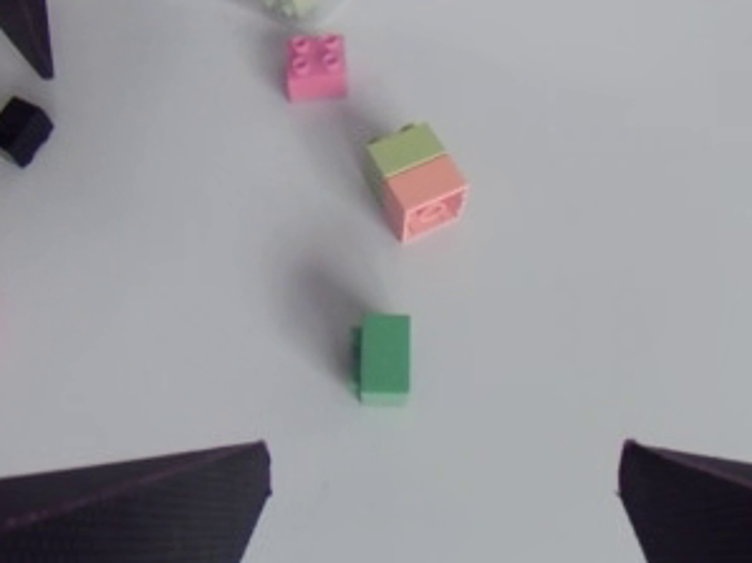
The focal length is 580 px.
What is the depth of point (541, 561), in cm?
23.0
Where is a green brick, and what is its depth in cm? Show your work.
Location: (382, 357)
Endpoints: (381, 314), (381, 402)
Apparent span = 402 - 314 = 88 px
Actual span ≈ 3.4 cm
Distance from the camera = focal length * actual span / apparent span = 580 * 3.4 / 88 = 22.4 cm
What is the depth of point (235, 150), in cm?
27.4
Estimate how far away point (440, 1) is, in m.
0.323
